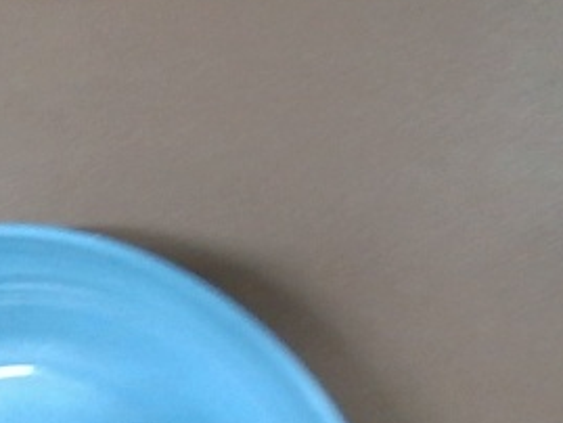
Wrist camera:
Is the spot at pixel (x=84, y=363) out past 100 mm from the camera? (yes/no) Yes.
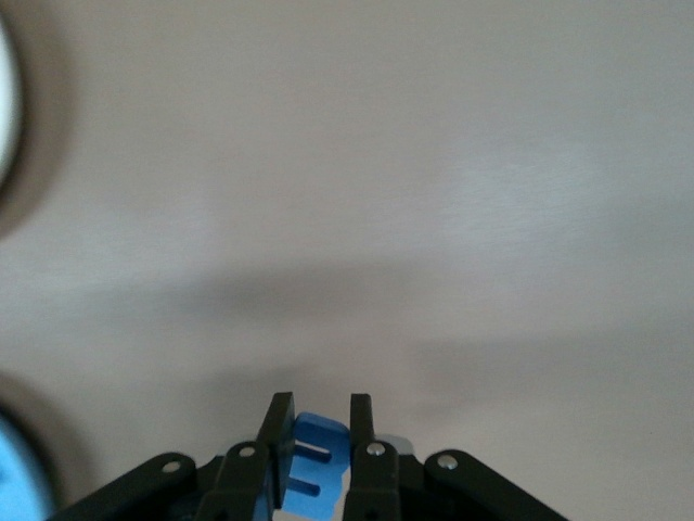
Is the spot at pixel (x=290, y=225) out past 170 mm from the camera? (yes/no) Yes.
